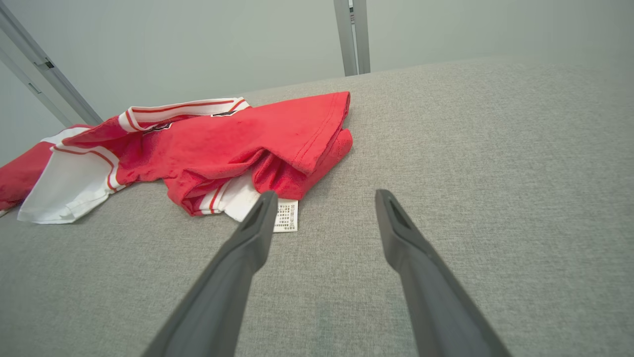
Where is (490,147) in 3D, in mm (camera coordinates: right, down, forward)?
(158, -27, 221)

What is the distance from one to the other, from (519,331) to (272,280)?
155 millimetres

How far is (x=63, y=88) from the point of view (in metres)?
0.804

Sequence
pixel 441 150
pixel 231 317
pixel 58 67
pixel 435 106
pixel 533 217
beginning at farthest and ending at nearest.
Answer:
pixel 58 67 > pixel 435 106 > pixel 441 150 > pixel 533 217 > pixel 231 317

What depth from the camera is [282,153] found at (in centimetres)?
19.4

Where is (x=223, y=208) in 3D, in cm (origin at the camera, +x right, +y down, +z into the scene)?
(-8.6, 2.8, 22.5)

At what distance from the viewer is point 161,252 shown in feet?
0.729

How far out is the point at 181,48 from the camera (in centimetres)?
71.3

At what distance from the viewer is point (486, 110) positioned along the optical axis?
26.1cm

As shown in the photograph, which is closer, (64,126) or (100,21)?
(100,21)

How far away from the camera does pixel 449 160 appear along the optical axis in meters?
0.221

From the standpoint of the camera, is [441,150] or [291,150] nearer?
[291,150]

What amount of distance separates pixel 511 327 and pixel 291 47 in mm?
726

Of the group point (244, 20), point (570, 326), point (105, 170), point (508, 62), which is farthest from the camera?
point (244, 20)

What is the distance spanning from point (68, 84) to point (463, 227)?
4.058ft

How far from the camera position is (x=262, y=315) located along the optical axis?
16.9 centimetres

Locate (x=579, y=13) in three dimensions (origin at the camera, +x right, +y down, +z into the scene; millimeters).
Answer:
(602, -376, 518)

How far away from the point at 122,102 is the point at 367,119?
986mm

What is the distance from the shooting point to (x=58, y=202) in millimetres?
297

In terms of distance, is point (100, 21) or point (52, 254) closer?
point (52, 254)

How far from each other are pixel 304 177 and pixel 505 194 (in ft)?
0.522

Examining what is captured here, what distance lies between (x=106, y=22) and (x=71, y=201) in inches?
26.55

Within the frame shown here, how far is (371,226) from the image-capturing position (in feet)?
0.629
